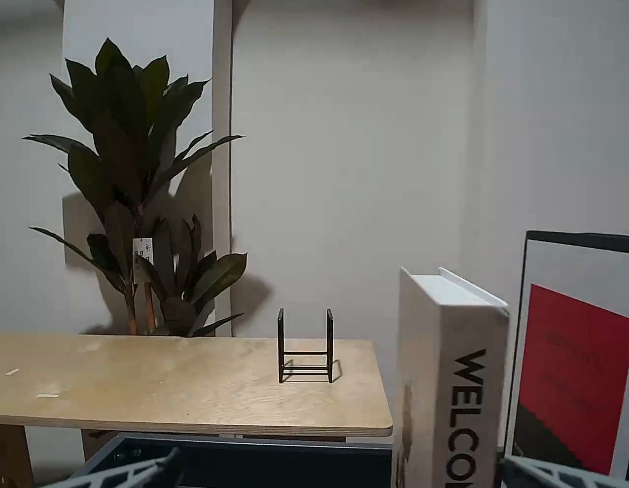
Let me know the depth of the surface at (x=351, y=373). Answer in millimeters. Roughly 1071 mm.
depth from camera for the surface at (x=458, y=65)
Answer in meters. The camera is 1.626 m from the surface at (x=458, y=65).
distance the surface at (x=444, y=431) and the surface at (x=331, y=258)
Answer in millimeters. It comes to 1498 mm.
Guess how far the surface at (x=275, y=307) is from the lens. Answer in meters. Estimated at 1.714 m.
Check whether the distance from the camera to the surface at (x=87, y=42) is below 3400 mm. Yes
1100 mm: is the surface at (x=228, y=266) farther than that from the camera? Yes
